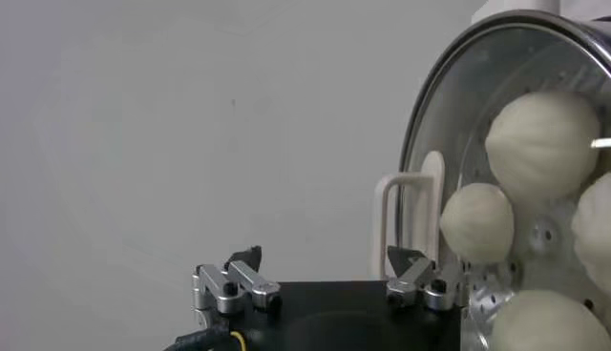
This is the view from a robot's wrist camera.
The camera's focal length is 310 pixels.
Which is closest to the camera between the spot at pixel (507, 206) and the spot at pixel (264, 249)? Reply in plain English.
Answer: Of the spot at pixel (507, 206) and the spot at pixel (264, 249), nearest the camera position is the spot at pixel (507, 206).
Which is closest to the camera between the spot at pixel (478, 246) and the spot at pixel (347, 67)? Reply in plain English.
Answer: Of the spot at pixel (478, 246) and the spot at pixel (347, 67), nearest the camera position is the spot at pixel (478, 246).
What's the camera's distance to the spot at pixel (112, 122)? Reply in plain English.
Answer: From the viewpoint of this photo, the spot at pixel (112, 122) is 54.4 cm away.
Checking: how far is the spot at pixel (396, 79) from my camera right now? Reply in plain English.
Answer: The camera is separated from the spot at pixel (396, 79) by 53.5 cm.
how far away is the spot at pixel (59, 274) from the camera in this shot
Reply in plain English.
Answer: The spot at pixel (59, 274) has a depth from the camera of 54.4 cm.
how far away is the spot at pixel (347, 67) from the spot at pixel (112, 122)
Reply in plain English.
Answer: The distance separating the spot at pixel (112, 122) and the spot at pixel (347, 67) is roughly 42.1 cm.
